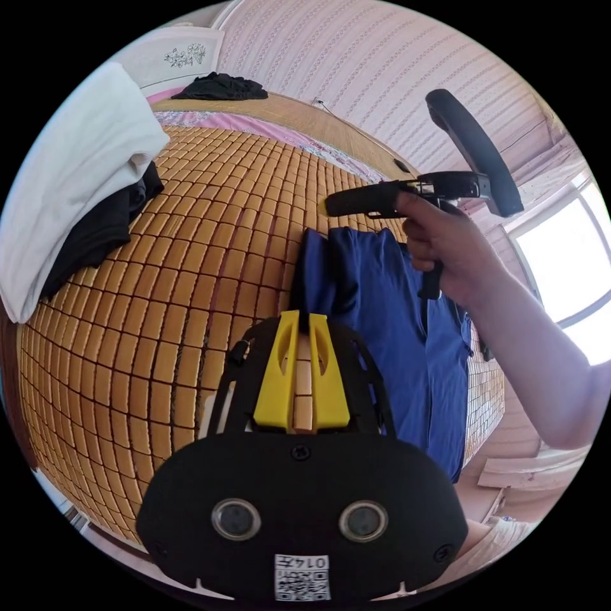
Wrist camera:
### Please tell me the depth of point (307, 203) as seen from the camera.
293 mm

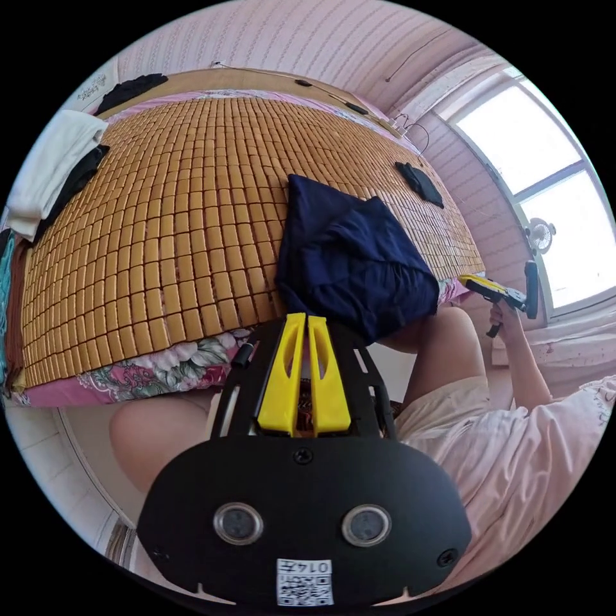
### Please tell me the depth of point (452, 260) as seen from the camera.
556 mm

